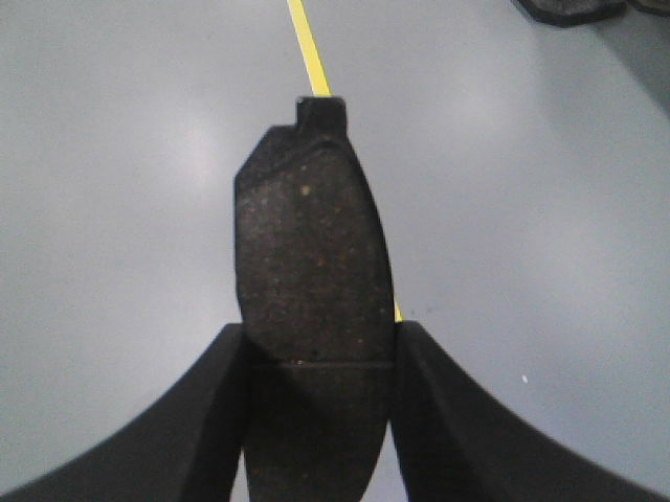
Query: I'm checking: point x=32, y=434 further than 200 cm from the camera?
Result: no
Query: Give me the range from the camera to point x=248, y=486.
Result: 11.9 cm
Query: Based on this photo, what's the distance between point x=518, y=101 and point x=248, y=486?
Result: 165.5 cm
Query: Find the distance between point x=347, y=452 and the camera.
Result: 11.9 cm
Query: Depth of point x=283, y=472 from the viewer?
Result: 11.9 cm
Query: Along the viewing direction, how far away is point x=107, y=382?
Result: 114.6 cm
